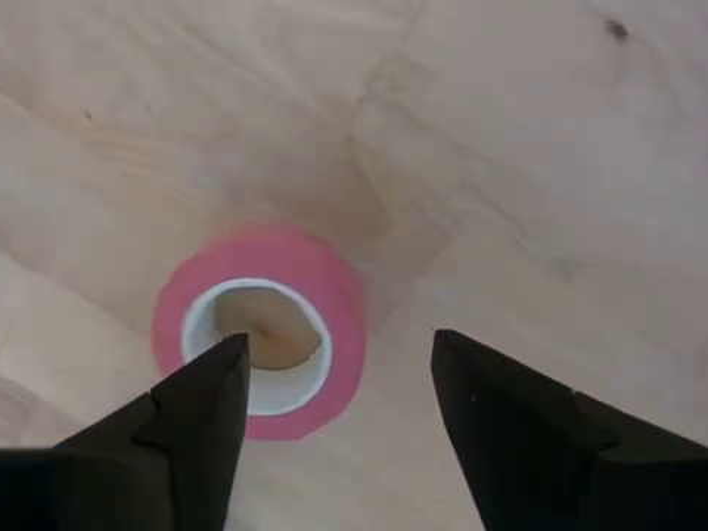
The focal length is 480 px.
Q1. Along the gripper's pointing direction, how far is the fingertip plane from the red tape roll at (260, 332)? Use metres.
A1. 0.050 metres.

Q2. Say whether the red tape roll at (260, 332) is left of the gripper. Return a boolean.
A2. True

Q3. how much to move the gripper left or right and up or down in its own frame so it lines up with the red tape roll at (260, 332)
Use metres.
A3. 0.022 metres left / 0.022 metres down.

